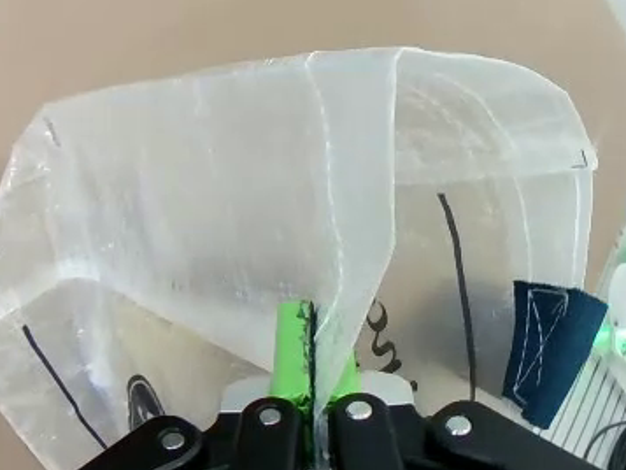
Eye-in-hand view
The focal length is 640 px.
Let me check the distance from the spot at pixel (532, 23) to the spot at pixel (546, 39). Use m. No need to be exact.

0.03

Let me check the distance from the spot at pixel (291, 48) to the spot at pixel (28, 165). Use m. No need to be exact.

0.22

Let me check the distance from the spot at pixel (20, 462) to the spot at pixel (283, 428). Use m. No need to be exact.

0.28

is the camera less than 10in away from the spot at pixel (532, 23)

No.

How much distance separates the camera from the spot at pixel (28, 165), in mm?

309

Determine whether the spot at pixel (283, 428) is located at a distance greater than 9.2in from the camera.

No.

